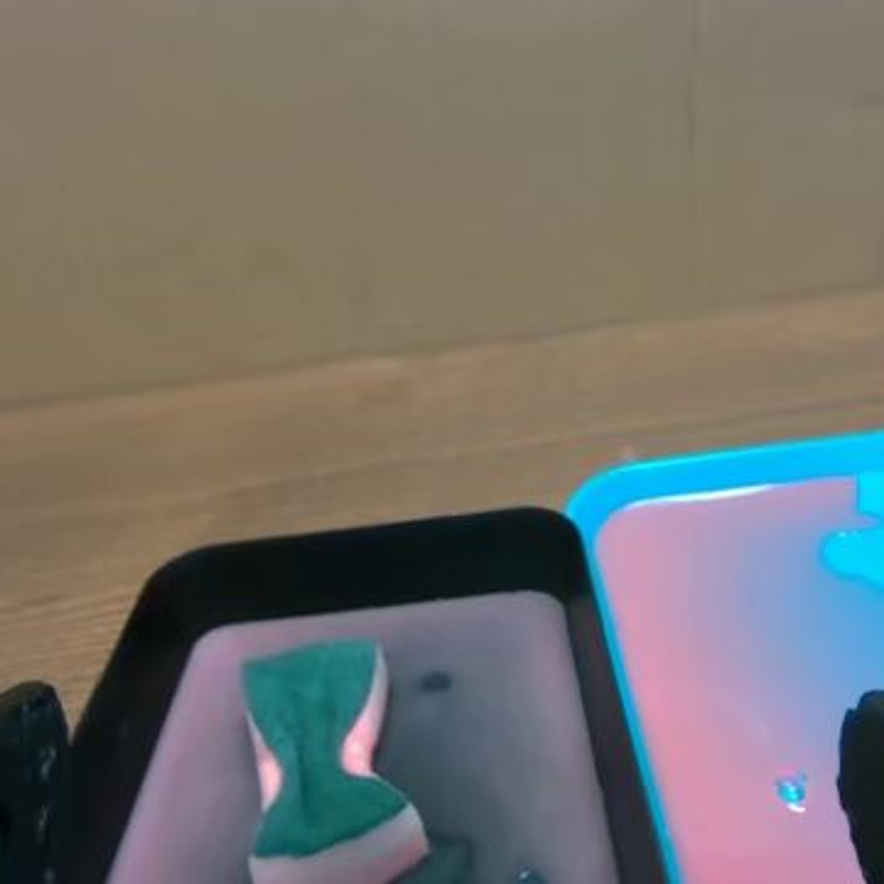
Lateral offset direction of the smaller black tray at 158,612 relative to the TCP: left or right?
left
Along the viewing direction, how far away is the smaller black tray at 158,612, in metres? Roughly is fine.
0.34
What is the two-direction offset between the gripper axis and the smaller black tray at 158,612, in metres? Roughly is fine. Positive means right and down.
[-0.13, 0.14]
